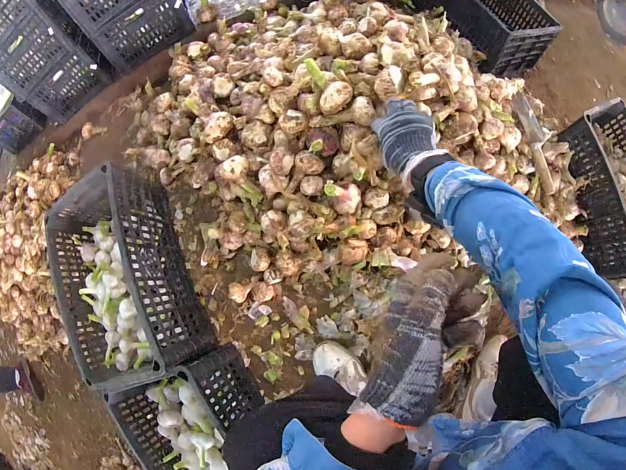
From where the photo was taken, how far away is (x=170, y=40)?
69.0 centimetres

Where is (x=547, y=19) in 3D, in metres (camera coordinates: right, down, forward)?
(0.707, -0.652, 0.481)

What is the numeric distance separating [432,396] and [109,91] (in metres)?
1.215

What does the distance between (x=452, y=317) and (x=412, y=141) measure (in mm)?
247

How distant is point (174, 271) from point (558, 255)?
706mm

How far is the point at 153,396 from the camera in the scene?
22.23 inches

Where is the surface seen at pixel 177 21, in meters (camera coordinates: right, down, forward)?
(-0.435, -0.628, 0.639)

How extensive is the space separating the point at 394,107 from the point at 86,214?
2.489 feet

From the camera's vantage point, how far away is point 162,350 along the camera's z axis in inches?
17.87

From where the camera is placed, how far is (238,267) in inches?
26.53

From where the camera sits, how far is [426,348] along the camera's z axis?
0.171 meters

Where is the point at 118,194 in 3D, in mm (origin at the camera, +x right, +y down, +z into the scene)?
(-405, -74, 501)

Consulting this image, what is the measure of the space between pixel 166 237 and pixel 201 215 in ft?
0.350

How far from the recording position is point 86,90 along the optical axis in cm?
72.2

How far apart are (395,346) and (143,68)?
41.78 inches

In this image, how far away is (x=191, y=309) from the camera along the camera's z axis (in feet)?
2.069

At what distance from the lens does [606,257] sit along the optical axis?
0.537 metres

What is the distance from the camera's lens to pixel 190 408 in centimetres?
53.9
